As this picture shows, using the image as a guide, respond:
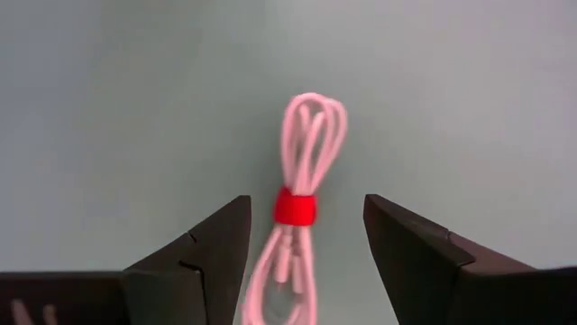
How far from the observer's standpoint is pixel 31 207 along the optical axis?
0.570 ft

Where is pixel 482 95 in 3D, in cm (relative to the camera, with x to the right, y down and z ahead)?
(11.9, -4.0, 17.6)

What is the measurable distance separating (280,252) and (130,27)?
16.3 centimetres

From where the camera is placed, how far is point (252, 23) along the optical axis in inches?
6.99

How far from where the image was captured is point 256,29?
0.582ft

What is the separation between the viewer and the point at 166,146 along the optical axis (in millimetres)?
173

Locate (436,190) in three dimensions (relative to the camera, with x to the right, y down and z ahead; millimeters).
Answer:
(89, 18, 173)

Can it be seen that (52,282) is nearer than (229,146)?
Yes

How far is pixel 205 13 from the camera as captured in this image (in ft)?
0.585

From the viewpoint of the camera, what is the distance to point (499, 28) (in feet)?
0.582

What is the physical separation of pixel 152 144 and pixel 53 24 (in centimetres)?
10.0

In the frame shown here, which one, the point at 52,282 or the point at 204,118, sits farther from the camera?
the point at 204,118

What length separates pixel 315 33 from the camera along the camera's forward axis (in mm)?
177

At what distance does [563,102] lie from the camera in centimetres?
17.5

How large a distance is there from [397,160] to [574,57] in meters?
0.126

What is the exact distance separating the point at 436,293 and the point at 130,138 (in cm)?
17.3

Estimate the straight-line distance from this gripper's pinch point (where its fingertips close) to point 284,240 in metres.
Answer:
0.054

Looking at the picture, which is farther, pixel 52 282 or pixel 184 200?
pixel 184 200

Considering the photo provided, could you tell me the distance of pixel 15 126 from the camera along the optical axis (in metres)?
0.177

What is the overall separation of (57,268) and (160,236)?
6.5 cm

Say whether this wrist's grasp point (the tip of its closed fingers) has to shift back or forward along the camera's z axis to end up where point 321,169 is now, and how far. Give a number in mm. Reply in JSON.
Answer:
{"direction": "forward", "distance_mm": 42}

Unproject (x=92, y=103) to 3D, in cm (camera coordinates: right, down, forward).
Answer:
(-11.9, -3.5, 17.6)

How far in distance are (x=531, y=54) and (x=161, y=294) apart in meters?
0.231

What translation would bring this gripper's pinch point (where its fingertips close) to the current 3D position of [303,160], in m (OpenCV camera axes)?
(-0.003, -0.019, 0.036)

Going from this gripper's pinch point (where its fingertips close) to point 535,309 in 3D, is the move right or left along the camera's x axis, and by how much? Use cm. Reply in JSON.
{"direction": "right", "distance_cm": 2.7}
